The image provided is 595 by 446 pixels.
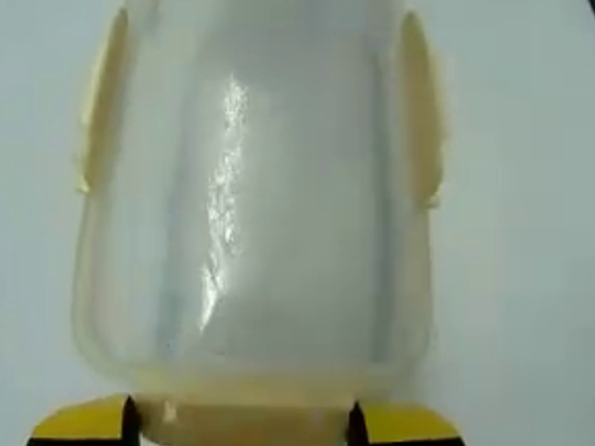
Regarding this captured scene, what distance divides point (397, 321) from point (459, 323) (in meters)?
0.04

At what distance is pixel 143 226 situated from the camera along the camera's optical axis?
0.662ft

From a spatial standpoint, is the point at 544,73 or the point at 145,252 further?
the point at 544,73

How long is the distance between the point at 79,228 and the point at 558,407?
0.898 feet

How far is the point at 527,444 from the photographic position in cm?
18.0

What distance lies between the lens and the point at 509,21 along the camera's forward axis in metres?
0.24

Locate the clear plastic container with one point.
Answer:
(251,176)

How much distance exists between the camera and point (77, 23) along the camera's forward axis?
0.849 feet

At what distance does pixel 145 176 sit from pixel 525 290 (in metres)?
0.20

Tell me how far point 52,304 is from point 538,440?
26.6 cm

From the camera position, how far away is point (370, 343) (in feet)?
0.61

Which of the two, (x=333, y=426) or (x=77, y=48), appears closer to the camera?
(x=333, y=426)

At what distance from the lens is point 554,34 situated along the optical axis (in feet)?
0.79

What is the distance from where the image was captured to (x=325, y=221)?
0.657 ft

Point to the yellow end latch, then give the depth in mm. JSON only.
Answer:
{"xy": [244, 420], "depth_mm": 109}

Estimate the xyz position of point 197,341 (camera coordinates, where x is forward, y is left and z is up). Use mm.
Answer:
(186, 43, -53)

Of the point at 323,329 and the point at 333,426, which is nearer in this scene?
the point at 333,426

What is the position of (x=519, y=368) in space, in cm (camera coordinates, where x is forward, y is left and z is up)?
(19.1, -11.2, -7.3)

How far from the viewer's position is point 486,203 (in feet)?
0.70
